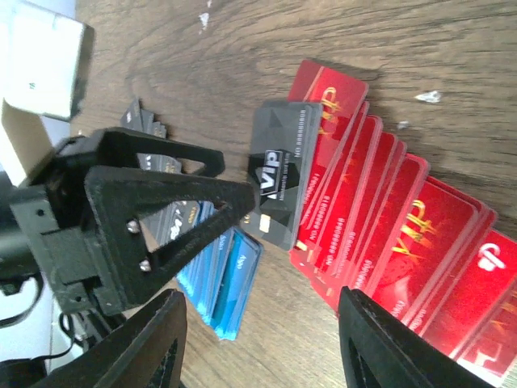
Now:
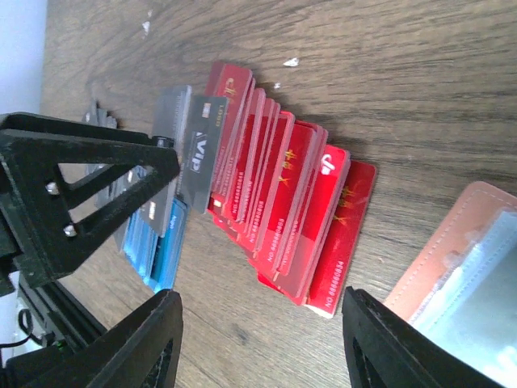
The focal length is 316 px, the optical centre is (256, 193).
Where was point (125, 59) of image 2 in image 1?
[176, 56]
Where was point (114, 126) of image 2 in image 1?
[163, 134]
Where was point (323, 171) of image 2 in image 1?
[482, 264]
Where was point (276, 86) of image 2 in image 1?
[401, 126]
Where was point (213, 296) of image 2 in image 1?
[293, 356]
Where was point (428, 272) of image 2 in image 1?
out of view
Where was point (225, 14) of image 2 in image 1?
[322, 16]
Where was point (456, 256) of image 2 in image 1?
out of view
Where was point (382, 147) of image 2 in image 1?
out of view
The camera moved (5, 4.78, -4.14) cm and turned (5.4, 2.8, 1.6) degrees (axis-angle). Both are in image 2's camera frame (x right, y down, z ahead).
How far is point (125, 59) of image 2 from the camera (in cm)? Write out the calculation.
Match in image 1: (176, 56)
Lens distortion: small
Without the rotation = (176, 56) rotated by (-5.4, -2.8, -1.6) degrees = (159, 91)
Parallax in x = 159 − 125 = 34 px
Pixels from centre = 159 − 256 = -97 px
Depth = (focal length × move right − pixels from centre × move ahead) / parallax = (316 × 5 − (-97) × (-4.14)) / 34 = (1580 − 401.58) / 34 = 1178.42 / 34 = 34.7 cm
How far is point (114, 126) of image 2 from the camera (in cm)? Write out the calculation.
Match in image 1: (163, 134)
Lens distortion: small
Without the rotation = (163, 134) rotated by (-5.4, -2.8, -1.6) degrees = (146, 167)
Parallax in y = 167 − 126 = 41 px
Pixels from centre = 167 − 193 = -26 px
Depth = (focal length × move down − pixels from centre × move ahead) / parallax = (316 × 4.78 − (-26) × (-4.14)) / 41 = (1510.48 − 107.64) / 41 = 1402.84 / 41 = 34.2 cm
